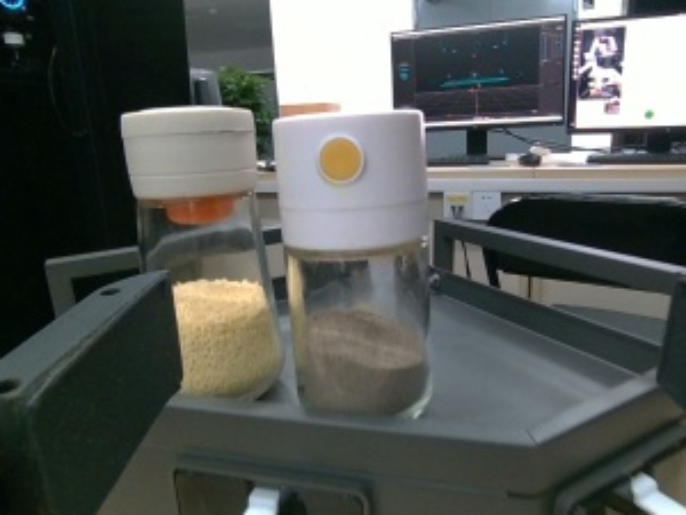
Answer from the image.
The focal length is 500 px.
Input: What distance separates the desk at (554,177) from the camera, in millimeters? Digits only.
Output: 1422
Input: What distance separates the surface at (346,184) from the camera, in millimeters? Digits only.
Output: 181
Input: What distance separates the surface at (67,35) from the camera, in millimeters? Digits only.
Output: 1403
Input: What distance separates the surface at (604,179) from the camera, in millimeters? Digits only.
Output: 1376
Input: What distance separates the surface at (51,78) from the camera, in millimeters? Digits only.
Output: 1445
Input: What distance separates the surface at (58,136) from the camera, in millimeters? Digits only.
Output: 1511
